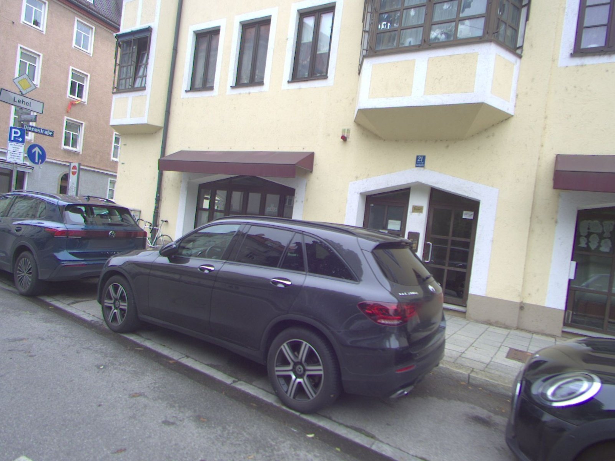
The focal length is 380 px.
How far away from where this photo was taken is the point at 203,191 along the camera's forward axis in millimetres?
12365

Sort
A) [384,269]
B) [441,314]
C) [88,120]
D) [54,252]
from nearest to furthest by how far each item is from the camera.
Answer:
[384,269], [441,314], [54,252], [88,120]

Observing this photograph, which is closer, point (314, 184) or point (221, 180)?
point (314, 184)

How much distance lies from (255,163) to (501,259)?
595 centimetres

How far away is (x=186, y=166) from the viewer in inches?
425

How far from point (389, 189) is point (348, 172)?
3.47 ft

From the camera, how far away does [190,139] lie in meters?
11.9

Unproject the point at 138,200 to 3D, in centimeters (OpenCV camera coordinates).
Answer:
(-575, -96, 1303)

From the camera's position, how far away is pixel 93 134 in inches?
1117

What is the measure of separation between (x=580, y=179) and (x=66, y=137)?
3054 centimetres

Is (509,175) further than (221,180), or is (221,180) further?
(221,180)

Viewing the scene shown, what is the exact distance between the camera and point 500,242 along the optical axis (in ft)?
24.2

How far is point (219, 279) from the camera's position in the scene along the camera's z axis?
389 cm

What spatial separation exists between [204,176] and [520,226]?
851cm

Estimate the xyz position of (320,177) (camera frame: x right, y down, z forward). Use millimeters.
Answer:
(327, -1277, 9493)

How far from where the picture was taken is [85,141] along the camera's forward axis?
27961 mm

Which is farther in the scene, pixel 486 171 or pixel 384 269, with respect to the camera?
pixel 486 171

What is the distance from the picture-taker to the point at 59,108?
1032 inches

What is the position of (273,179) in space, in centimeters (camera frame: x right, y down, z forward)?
(-90, -130, 1019)

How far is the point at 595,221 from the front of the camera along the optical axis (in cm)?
702

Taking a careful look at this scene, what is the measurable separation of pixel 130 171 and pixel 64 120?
17.7 meters

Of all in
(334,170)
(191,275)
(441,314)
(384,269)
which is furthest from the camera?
(334,170)

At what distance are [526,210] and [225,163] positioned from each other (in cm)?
708
